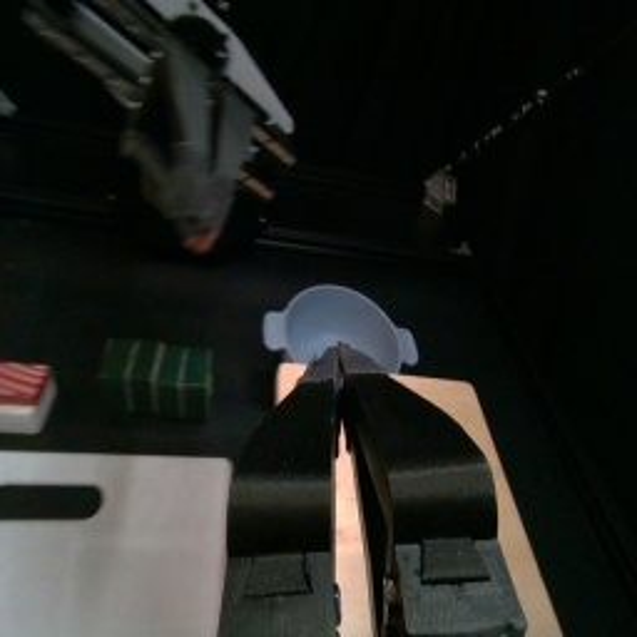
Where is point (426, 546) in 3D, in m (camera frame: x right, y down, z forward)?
(0.020, 0.031, 0.071)

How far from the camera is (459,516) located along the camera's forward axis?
0.233ft

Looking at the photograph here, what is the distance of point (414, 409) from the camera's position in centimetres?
9.3

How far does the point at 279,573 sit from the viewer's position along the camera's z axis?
0.07 m

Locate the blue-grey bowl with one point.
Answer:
(339,327)

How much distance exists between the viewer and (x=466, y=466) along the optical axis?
0.07 m

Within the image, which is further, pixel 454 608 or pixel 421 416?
pixel 421 416

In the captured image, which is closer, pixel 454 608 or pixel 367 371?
pixel 454 608

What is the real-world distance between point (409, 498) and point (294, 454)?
0.02 metres

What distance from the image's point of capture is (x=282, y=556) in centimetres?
7.2

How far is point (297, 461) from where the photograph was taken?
77mm

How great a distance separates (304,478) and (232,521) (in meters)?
0.01

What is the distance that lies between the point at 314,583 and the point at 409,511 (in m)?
0.02

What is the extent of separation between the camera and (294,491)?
0.07 m

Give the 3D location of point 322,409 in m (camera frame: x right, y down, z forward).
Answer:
(0.001, 0.017, 0.095)

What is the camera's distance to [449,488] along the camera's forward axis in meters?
0.07

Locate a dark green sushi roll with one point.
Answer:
(155, 376)

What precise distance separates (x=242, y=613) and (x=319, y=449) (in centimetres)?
2.6

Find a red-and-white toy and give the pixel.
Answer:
(21, 386)
